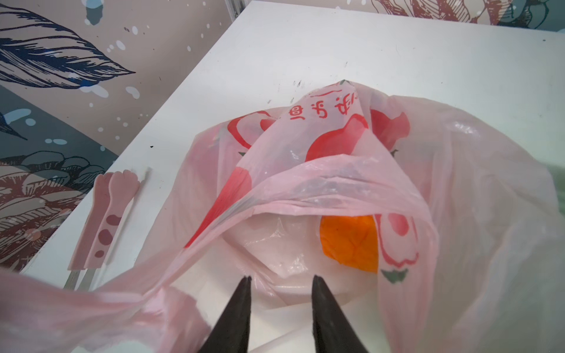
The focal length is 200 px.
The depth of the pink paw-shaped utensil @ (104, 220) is 26.4cm.
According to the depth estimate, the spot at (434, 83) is 30.5cm from the camera.
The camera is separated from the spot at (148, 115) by 44.0cm.
